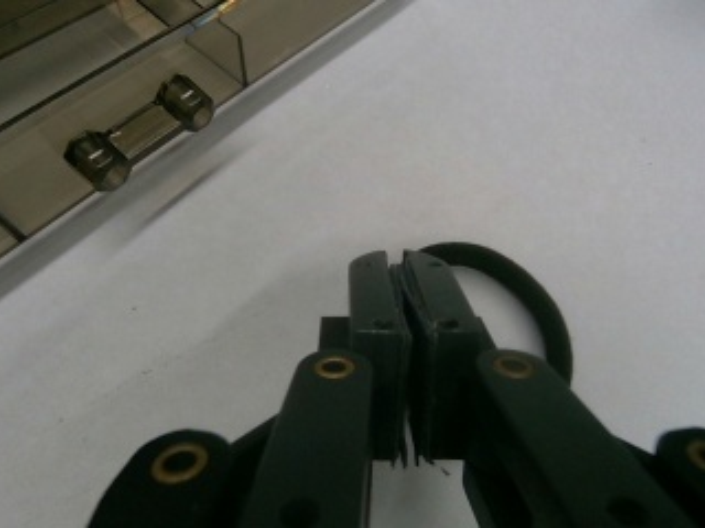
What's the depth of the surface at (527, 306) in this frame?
12.4 cm
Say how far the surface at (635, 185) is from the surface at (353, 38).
10.0 cm
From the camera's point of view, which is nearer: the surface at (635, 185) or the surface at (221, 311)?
the surface at (221, 311)
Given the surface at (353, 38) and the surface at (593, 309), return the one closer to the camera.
the surface at (593, 309)
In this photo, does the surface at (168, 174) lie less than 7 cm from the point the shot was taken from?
no
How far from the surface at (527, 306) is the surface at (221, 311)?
7.7 cm
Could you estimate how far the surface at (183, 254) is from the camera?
12.0 cm
